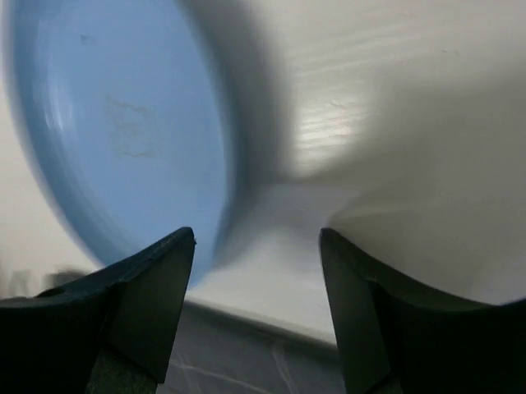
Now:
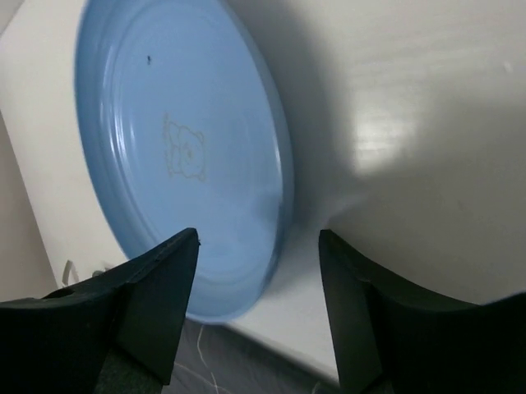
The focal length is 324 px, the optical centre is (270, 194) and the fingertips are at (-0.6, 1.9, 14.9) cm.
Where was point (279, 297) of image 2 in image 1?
[228, 268]
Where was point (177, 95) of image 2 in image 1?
[120, 75]
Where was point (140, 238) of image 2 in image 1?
[94, 226]
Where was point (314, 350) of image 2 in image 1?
[274, 312]
